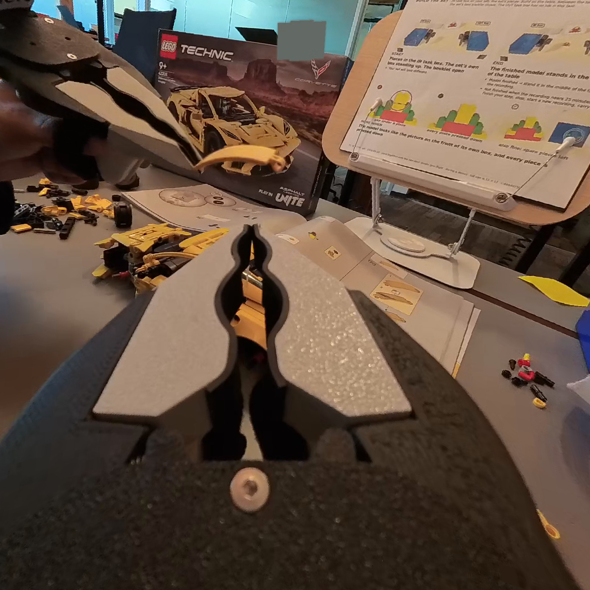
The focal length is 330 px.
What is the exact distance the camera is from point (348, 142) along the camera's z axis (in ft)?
1.63

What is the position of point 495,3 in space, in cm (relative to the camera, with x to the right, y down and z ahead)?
(25.5, -37.6, 42.2)

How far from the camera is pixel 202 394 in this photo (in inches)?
2.69

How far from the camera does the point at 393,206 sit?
3.42 m

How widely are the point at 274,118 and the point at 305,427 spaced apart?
0.59 metres

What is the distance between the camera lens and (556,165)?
40.2cm

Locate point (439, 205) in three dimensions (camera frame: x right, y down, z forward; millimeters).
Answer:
(1551, -1008, 3751)

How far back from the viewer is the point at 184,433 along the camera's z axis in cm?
6.9

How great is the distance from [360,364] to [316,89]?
0.56m

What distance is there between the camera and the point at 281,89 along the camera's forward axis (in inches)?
21.02

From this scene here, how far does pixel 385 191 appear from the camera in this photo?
381.6 cm

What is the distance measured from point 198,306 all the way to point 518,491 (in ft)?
0.24

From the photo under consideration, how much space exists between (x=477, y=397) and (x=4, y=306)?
416mm

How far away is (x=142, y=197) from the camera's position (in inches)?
19.95

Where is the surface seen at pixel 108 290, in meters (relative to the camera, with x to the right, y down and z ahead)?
(-0.188, -0.005, 0.310)

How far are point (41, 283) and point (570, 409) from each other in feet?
1.64

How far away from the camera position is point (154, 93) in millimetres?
229

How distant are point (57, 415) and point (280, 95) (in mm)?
603
